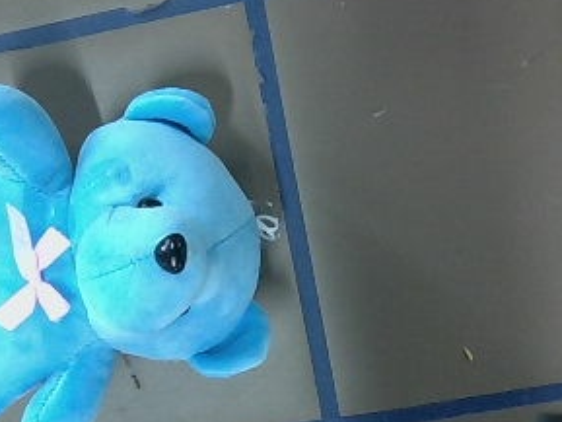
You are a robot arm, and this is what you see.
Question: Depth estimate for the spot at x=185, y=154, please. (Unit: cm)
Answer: About 41.3 cm from the camera.

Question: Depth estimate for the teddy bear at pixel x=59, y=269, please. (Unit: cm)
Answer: About 40.7 cm from the camera.

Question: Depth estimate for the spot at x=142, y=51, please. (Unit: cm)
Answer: About 45.2 cm from the camera.

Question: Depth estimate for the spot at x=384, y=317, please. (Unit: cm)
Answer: About 47.4 cm from the camera.

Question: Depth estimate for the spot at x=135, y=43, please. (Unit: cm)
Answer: About 45.1 cm from the camera.

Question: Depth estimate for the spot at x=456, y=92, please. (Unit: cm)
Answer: About 45.8 cm from the camera.

